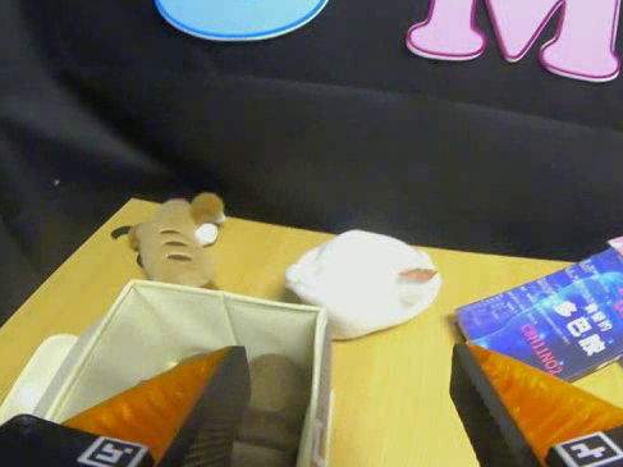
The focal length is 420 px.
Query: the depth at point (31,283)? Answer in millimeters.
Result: roughly 865 millimeters
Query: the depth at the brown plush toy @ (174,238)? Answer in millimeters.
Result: roughly 602 millimeters
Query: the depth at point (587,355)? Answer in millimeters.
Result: roughly 395 millimeters
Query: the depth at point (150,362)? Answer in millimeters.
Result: roughly 408 millimeters
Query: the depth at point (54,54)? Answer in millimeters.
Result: roughly 641 millimeters
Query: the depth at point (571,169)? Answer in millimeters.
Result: roughly 621 millimeters
